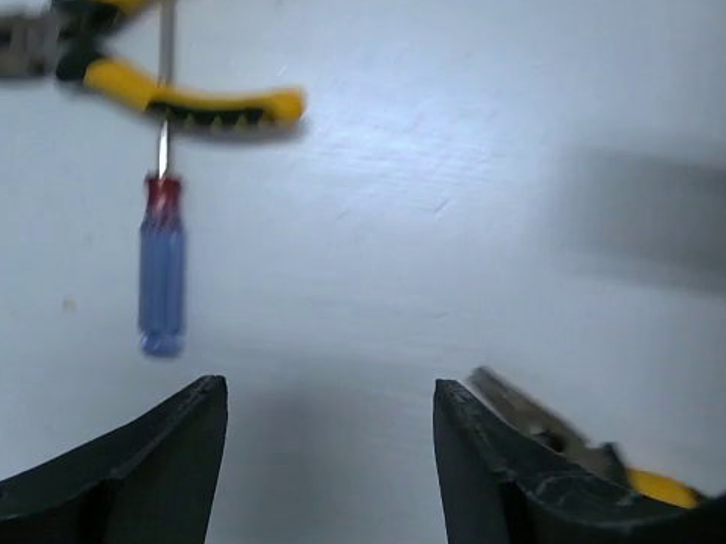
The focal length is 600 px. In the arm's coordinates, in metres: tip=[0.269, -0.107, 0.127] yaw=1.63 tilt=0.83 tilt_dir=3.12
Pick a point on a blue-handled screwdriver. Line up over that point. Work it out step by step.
Blue-handled screwdriver: at (163, 228)
Going straight down, the gripper lands at: (317, 350)
Offset right in the image ≈ -0.062 m
Offset up in the image ≈ 0.050 m
Image right, in the arm's axes = (cos(yaw), sin(yaw)) = (cos(1.63), sin(1.63)) = (-0.059, 0.998)
Image up, in the arm's axes = (-sin(yaw), cos(yaw)) = (-0.998, -0.059)
Move = offset right · image right + offset up · image up = -0.062 · (-0.059, 0.998) + 0.050 · (-0.998, -0.059) = (-0.046, -0.065) m
New position = tip + move = (0.269, -0.107) + (-0.046, -0.065) = (0.223, -0.172) m
Distance to move = √((-0.046)² + (-0.065)²) = 0.080 m
Lined up before the move (within 0.02 m)? 0.080 ≥ 0.02, so no
